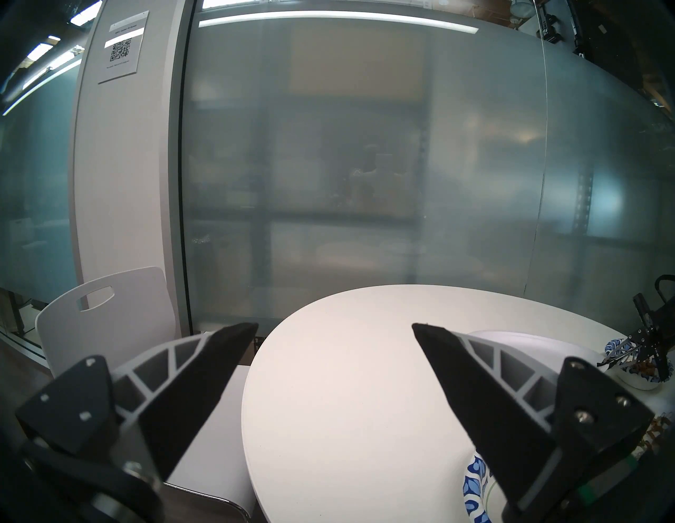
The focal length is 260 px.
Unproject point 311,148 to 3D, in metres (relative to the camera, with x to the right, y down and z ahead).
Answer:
(-0.083, -0.381, 0.859)

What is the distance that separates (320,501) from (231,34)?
122.9 centimetres

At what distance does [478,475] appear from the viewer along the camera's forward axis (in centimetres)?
19.4

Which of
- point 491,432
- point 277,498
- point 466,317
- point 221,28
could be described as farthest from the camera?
point 221,28

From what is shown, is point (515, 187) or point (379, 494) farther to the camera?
point (515, 187)

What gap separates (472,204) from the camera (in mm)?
880

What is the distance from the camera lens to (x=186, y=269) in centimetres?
97.1

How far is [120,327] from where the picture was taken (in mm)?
613

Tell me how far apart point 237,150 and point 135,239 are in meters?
0.513

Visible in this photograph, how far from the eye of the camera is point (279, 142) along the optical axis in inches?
33.75

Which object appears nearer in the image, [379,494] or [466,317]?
[379,494]

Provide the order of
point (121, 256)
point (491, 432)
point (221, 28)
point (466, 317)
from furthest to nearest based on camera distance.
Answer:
point (121, 256)
point (221, 28)
point (466, 317)
point (491, 432)

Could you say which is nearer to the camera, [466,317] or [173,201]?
[466,317]

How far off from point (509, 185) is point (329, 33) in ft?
2.700

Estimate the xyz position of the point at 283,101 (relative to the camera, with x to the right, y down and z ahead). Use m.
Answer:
(-0.179, -0.539, 0.826)

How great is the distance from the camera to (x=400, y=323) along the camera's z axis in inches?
23.12

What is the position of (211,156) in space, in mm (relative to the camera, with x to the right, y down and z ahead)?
(-445, -371, 872)

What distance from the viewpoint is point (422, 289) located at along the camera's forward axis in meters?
0.824

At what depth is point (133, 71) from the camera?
2.421 feet

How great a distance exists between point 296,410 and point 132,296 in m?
0.645

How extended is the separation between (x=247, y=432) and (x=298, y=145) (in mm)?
832

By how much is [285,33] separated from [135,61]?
56.9cm

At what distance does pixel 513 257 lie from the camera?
0.916 m
